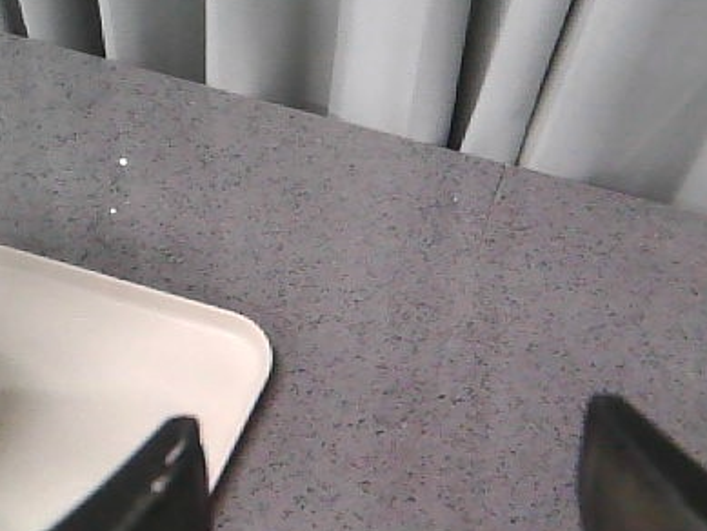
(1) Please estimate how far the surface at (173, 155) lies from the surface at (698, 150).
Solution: approx 36.4 centimeters
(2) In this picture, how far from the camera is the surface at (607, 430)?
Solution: It's about 10.2 centimeters away.
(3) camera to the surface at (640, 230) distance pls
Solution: Roughly 59.0 centimeters from the viewpoint.
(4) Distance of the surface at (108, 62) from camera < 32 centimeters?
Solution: no
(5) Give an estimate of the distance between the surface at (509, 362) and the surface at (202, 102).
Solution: Roughly 30.0 centimeters.
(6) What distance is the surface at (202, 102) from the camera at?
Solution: It's about 65.1 centimeters away.
